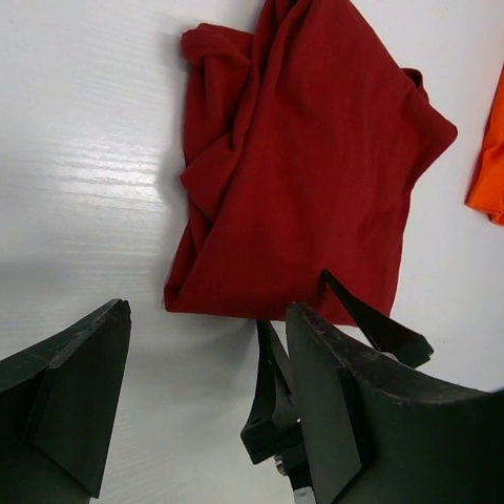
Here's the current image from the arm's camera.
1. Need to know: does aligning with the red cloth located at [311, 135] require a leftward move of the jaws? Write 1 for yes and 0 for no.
0
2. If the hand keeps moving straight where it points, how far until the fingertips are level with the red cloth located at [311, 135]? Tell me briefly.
Around 15.5 cm to go.
